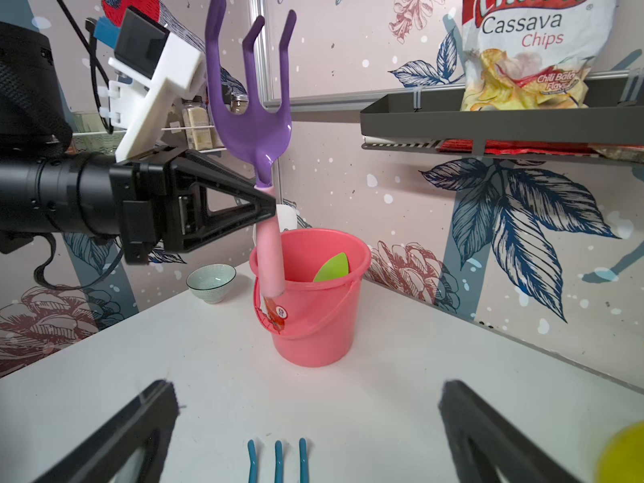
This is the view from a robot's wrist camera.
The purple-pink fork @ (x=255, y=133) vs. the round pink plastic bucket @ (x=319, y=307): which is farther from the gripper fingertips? the round pink plastic bucket
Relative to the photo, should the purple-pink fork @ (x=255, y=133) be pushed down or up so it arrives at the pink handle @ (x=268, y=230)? down
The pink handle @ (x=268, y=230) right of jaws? nope
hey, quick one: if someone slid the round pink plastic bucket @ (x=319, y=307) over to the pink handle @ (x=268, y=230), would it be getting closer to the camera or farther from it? closer
